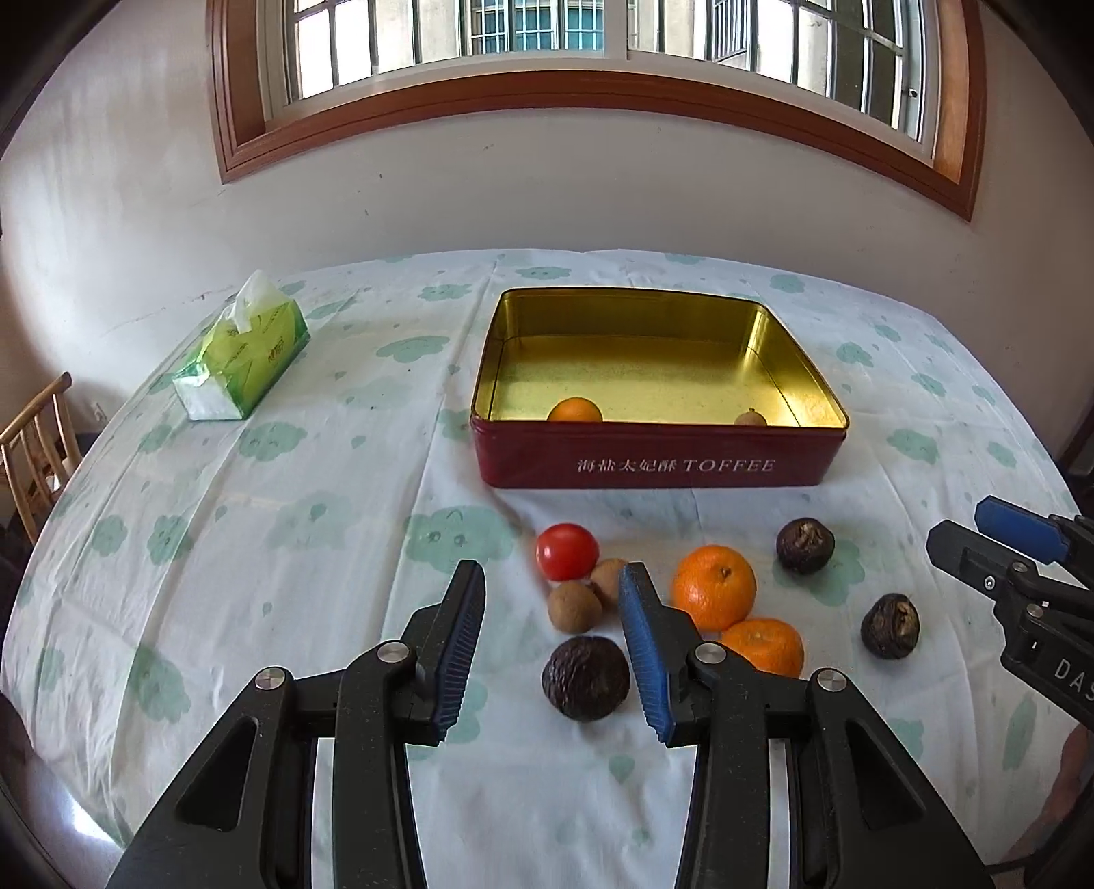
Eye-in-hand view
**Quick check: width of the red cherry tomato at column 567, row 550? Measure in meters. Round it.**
0.03 m

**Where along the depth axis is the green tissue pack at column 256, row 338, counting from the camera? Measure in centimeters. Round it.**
31 cm

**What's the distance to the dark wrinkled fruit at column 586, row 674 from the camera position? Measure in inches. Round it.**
6 in

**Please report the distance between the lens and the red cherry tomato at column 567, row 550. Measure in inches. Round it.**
8 in

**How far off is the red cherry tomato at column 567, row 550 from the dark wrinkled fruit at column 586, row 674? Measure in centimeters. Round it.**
6 cm

